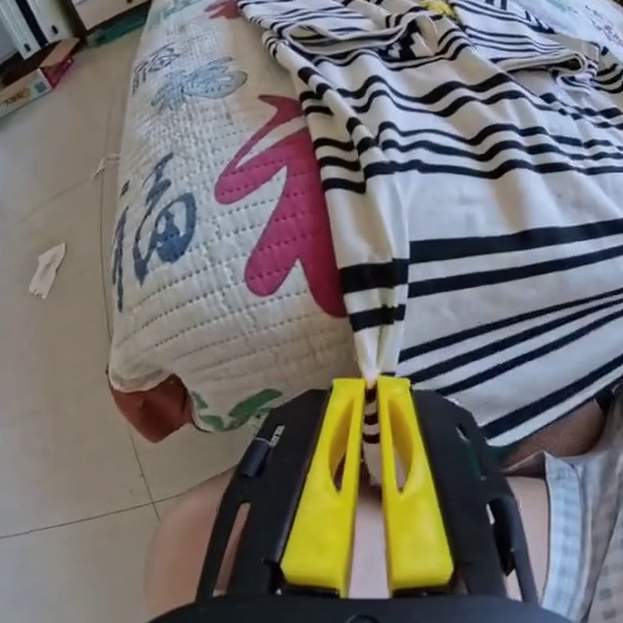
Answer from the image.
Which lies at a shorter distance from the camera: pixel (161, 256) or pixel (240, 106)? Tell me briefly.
Should be pixel (161, 256).
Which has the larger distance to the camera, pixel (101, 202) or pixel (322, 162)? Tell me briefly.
Pixel (101, 202) is the more distant one.
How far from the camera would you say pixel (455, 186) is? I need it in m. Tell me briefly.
0.174 m.
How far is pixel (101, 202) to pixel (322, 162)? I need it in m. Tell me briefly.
roughly 0.883 m
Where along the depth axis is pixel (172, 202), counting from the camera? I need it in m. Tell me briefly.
It's about 0.192 m away.
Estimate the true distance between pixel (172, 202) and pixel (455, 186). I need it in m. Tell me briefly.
They're about 0.167 m apart.
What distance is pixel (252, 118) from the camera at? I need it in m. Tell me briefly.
Somewhere near 0.211 m.
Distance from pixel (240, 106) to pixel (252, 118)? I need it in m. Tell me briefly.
~0.019 m
